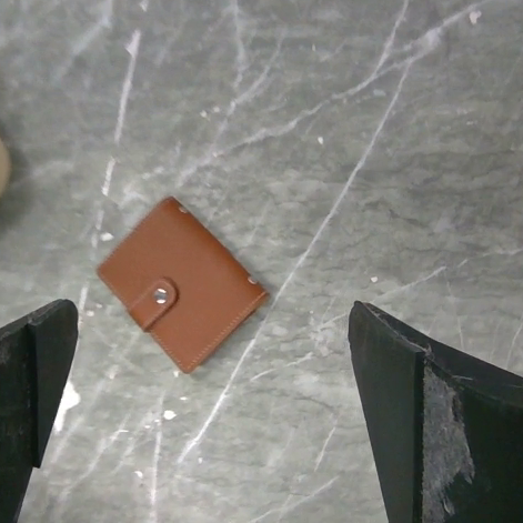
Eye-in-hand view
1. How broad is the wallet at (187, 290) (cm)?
10.3
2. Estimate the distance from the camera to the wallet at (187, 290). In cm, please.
33.6
